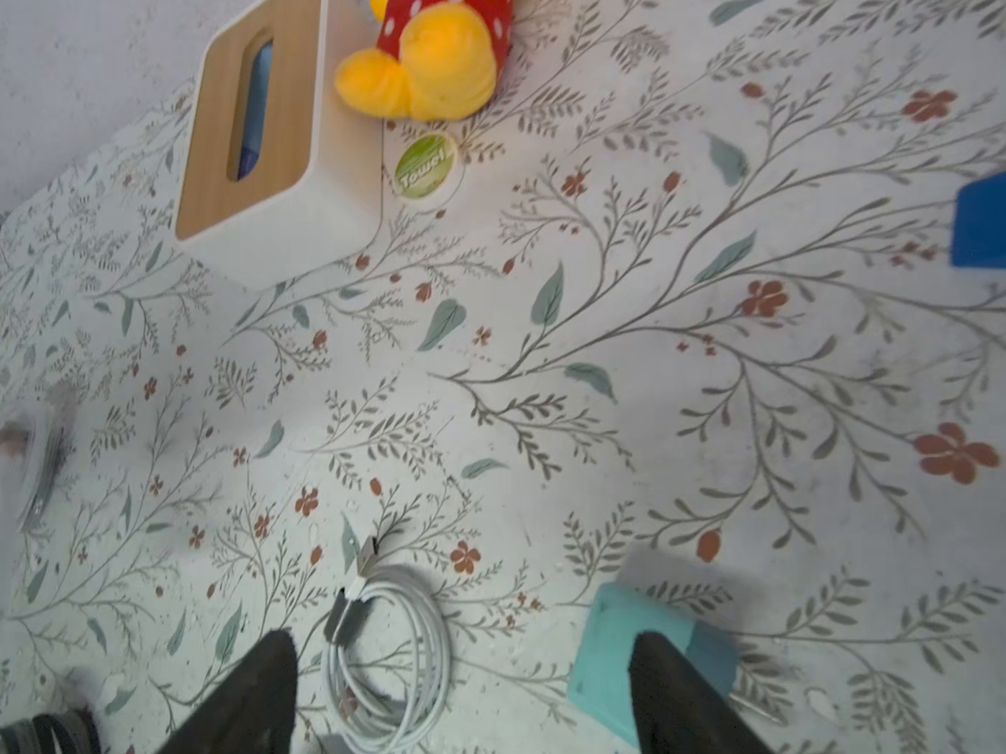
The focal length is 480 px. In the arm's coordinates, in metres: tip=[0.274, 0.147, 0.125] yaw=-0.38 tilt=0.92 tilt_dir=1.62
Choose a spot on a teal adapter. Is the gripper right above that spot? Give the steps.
Teal adapter: pixel (609, 660)
Going straight down, the gripper lands at: (590, 626)
Gap right in the image ≈ 0.006 m
Gap up in the image ≈ -0.009 m
Image right, in the arm's axes = (cos(yaw), sin(yaw)) = (cos(-0.38), sin(-0.38)) = (0.929, -0.371)
Image up, in the arm's axes = (-sin(yaw), cos(yaw)) = (0.371, 0.929)
Move = gap right × image right + gap up × image up = 0.006 × (0.929, -0.371) + (-0.009) × (0.371, 0.929) = (0.002, -0.011) m
New position = tip + move = (0.274, 0.147) + (0.002, -0.011) = (0.276, 0.136) m
Distance to move = √(0.002² + (-0.011)²) = 0.011 m
Lined up (within 0.02 m)? 0.011 < 0.02, so yes
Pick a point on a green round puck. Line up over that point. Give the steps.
Green round puck: pixel (424, 163)
Going straight down, the gripper lands at: (590, 626)
Gap right in the image ≈ -0.084 m
Gap up in the image ≈ 0.234 m
Image right, in the arm's axes = (cos(yaw), sin(yaw)) = (cos(-0.38), sin(-0.38)) = (0.929, -0.371)
Image up, in the arm's axes = (-sin(yaw), cos(yaw)) = (0.371, 0.929)
Move = gap right × image right + gap up × image up = -0.084 × (0.929, -0.371) + 0.234 × (0.371, 0.929) = (0.009, 0.249) m
New position = tip + move = (0.274, 0.147) + (0.009, 0.249) = (0.283, 0.396) m
Distance to move = √(0.009² + 0.249²) = 0.249 m
Already lined up (within 0.02 m)? 0.249 ≥ 0.02, so no
